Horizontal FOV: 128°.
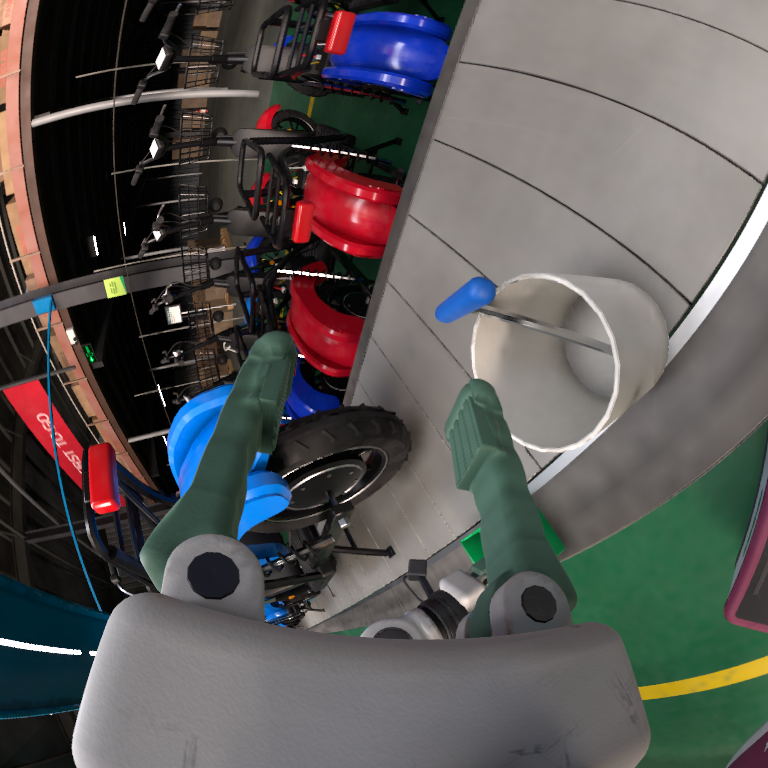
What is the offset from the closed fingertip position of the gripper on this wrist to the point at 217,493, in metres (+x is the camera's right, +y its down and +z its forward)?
(-0.032, 0.021, -0.072)

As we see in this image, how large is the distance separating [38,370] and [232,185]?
43.756 feet

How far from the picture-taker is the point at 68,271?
11.301 feet

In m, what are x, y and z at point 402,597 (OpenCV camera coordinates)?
(0.061, 0.704, 0.983)

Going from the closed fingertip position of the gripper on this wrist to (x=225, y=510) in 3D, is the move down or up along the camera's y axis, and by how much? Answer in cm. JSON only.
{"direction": "down", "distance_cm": 2.4}

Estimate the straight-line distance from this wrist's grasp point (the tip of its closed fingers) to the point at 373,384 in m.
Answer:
0.70

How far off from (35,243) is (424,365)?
16.482 ft

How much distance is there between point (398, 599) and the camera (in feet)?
3.33

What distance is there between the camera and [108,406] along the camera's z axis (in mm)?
4859

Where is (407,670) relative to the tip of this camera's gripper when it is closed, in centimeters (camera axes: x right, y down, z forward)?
(0.6, 3.5, -10.3)

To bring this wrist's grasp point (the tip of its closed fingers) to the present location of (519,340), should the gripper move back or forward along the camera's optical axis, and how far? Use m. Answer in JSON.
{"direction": "forward", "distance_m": 0.194}

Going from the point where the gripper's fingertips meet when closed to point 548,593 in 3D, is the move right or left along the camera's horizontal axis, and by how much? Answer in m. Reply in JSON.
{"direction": "right", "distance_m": 0.039}

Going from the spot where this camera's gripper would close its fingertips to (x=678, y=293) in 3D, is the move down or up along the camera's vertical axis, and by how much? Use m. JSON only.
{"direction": "up", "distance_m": 0.093}

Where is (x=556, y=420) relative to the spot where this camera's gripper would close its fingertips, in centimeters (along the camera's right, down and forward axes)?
(16.7, 3.3, 16.2)

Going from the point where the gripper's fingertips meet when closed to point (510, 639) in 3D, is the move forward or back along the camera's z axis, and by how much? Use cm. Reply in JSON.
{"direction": "back", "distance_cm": 9.5}

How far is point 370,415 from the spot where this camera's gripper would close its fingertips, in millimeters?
434

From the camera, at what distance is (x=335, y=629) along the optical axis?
2.35m

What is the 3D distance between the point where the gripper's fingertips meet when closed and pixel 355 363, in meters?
0.77

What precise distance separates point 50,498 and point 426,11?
16041mm

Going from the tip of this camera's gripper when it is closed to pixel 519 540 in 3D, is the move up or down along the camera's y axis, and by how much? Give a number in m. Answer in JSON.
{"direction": "down", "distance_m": 0.037}
